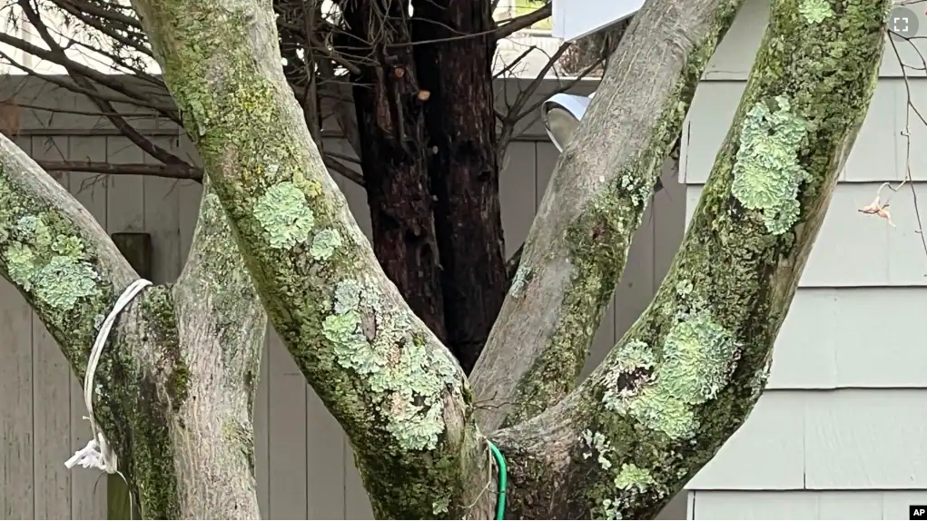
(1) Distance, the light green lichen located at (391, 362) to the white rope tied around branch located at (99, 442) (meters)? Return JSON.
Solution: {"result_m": 0.62}
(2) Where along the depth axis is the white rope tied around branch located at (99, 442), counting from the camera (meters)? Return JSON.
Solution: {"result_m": 2.13}
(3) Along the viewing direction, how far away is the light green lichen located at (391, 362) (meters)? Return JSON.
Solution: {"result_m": 1.72}
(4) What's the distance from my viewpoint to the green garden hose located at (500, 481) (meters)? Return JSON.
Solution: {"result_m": 1.86}
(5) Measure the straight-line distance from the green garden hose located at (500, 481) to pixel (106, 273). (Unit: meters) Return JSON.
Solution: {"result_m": 0.65}
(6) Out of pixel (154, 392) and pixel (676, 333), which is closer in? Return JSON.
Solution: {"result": "pixel (676, 333)"}
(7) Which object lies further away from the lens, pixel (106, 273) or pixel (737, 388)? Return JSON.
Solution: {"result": "pixel (106, 273)"}
